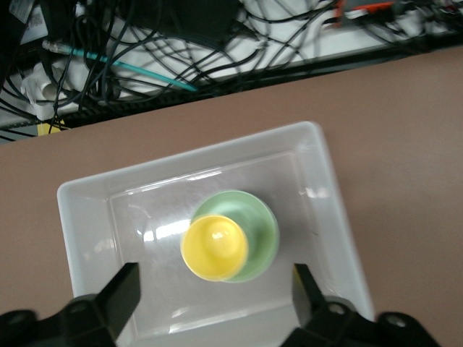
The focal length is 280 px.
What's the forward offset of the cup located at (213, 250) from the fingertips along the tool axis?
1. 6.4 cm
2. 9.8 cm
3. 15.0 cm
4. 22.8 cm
3. 15.0 cm
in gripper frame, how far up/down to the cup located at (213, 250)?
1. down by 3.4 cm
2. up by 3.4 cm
1. down by 3.4 cm
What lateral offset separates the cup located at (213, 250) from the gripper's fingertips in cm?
left by 1.3 cm
